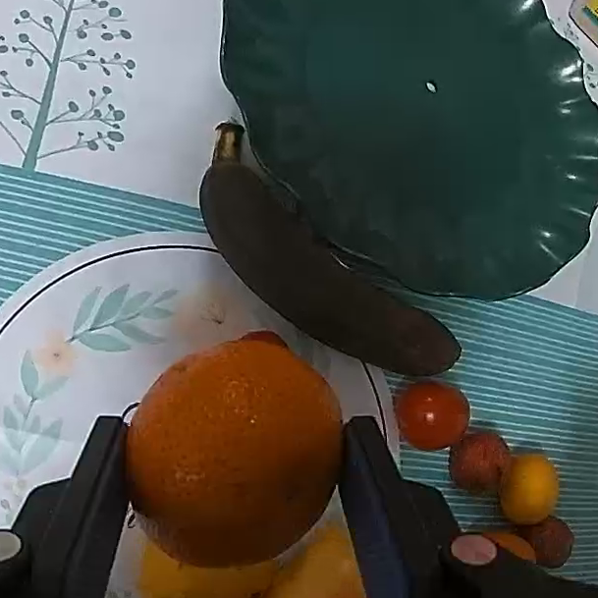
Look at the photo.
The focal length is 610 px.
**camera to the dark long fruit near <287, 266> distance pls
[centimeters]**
24.9 cm

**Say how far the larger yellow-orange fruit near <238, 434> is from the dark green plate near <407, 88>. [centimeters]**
26.4 cm

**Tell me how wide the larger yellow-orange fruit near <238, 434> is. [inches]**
1.6 in

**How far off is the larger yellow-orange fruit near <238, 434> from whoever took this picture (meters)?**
0.103 m

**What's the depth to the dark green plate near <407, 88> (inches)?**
12.2 in

